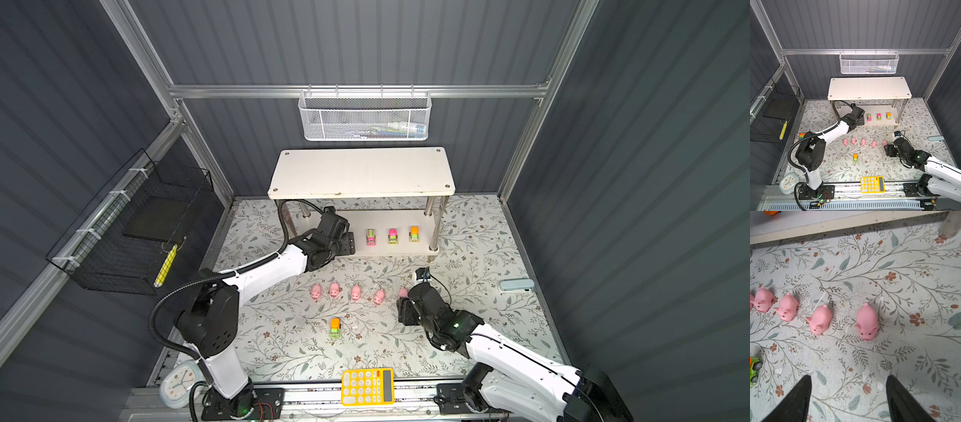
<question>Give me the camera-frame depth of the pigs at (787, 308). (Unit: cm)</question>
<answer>Approximately 20.9 centimetres.</answer>
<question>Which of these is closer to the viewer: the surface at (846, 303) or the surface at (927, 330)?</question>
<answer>The surface at (927, 330).</answer>
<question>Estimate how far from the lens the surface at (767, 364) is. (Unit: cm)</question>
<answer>Approximately 22.0 centimetres.</answer>
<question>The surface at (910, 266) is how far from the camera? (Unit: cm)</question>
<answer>Approximately 19.3 centimetres.</answer>
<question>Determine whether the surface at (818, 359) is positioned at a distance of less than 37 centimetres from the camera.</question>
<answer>Yes.</answer>
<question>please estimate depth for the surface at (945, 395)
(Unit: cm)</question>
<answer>Approximately 14.8 centimetres.</answer>
